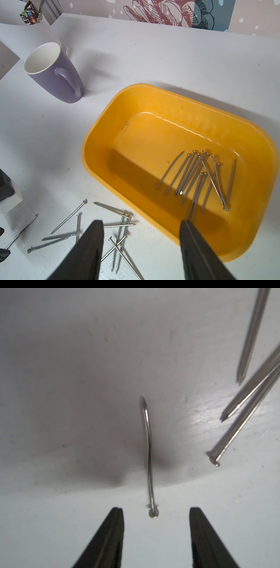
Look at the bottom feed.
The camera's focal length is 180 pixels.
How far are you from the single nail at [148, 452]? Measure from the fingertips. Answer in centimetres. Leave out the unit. 3.2
